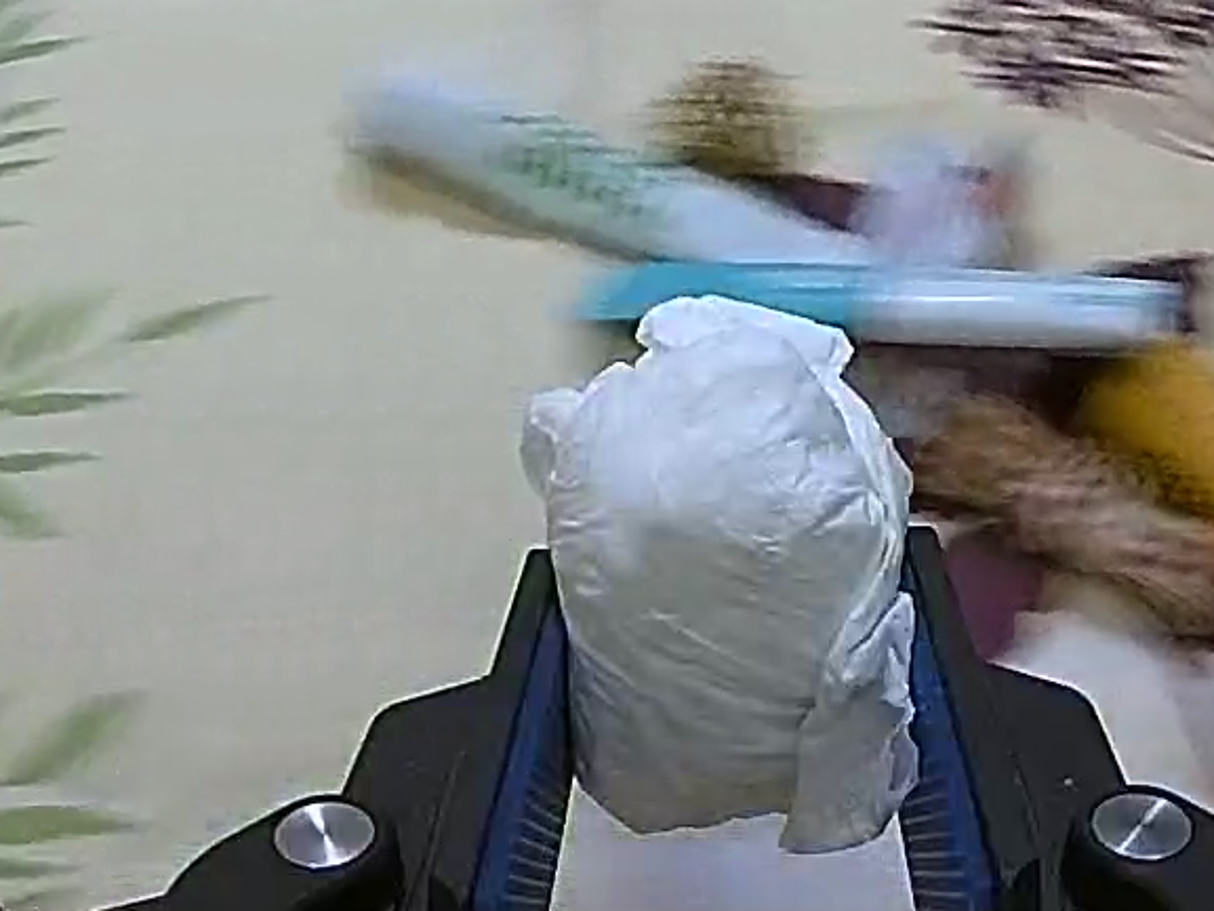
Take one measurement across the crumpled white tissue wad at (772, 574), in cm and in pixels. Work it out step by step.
Real size ≈ 2.9 cm
Edges: (563, 613), (902, 551)
Size in the image = √((902 - 563)² + (613 - 551)²) = 345 px
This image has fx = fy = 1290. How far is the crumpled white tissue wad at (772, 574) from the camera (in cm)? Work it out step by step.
Depth = focal length · real size / size in the image = 1290 · 2.9 / 345 = 10.8 cm
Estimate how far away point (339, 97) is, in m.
0.257
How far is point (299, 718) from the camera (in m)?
0.161
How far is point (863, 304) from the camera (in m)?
0.208
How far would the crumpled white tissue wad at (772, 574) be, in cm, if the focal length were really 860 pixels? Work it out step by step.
Depth = focal length · real size / size in the image = 860 · 2.9 / 345 = 7.2 cm
